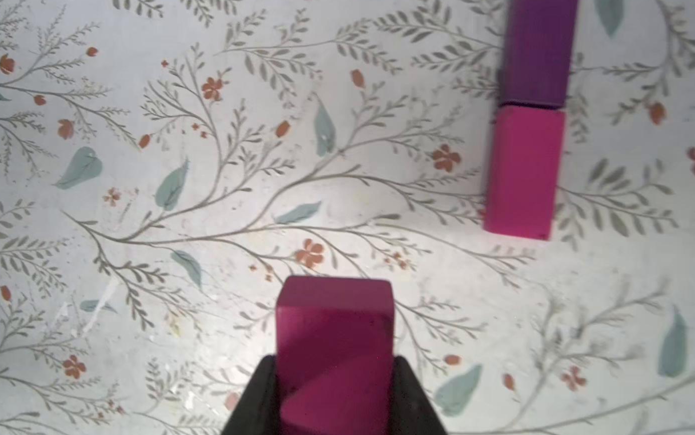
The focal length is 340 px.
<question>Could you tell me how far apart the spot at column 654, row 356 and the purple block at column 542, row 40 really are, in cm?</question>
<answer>16.3 cm</answer>
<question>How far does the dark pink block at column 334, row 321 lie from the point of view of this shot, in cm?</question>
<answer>8.6 cm</answer>
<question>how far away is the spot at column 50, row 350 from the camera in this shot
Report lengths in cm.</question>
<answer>21.5 cm</answer>
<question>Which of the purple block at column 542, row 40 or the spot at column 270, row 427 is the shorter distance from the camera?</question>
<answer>the spot at column 270, row 427</answer>
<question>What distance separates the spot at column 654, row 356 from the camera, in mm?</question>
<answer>187 mm</answer>
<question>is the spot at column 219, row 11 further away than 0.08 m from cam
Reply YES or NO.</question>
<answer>YES</answer>
